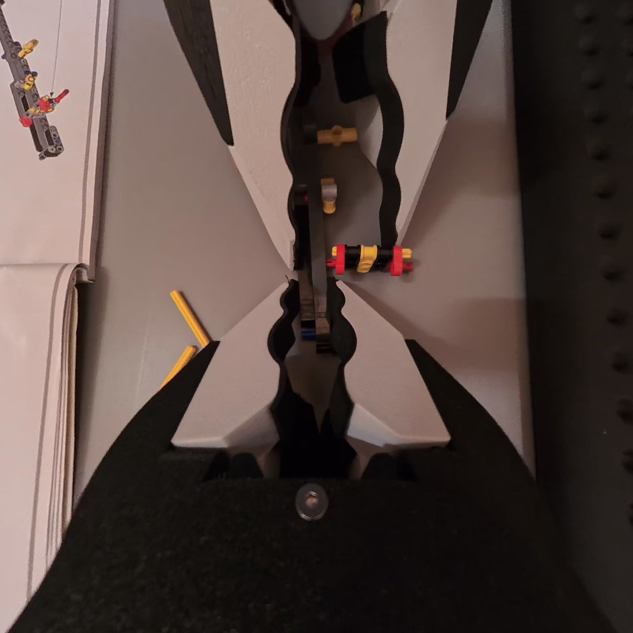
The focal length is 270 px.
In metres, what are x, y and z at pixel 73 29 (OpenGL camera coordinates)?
(-0.162, 0.192, -0.178)

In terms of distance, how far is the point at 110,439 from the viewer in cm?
14.2

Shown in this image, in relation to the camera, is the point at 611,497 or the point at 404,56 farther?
the point at 611,497

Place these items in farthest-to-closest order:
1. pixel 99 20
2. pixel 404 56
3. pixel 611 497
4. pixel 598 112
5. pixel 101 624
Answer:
pixel 99 20 > pixel 598 112 > pixel 611 497 > pixel 404 56 > pixel 101 624

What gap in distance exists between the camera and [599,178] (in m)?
0.14

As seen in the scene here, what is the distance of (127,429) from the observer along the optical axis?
2.61 inches

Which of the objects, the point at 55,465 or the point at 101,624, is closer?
the point at 101,624

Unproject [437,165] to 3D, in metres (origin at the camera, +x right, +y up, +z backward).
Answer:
(0.074, 0.092, -0.162)

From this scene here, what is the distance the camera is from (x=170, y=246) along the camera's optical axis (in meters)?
0.16

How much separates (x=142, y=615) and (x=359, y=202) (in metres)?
0.17

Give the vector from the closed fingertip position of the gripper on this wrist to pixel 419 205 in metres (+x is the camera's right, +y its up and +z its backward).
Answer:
(0.062, 0.051, -0.005)

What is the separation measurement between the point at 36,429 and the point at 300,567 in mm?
168

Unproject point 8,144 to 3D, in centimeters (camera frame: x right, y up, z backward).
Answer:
(-19.1, 10.7, -16.5)

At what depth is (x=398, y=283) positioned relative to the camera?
0.497 ft

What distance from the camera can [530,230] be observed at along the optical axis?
148 mm

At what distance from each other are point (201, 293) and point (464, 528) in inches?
5.90

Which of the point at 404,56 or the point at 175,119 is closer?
the point at 404,56

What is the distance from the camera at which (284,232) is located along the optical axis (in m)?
0.12

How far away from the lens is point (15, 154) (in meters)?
0.16

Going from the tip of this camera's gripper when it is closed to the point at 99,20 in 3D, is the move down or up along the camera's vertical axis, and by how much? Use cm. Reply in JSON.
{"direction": "up", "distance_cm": 18.4}

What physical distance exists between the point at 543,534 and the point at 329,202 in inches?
5.75

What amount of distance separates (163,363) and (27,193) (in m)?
0.13

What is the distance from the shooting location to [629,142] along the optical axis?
0.14 m

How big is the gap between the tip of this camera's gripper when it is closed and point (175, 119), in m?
0.14

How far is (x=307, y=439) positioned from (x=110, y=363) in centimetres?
11.7

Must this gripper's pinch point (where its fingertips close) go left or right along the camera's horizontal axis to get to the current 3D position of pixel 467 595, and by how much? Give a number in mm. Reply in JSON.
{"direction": "right", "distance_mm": 22}

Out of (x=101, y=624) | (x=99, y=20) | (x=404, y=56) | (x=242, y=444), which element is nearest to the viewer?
(x=101, y=624)
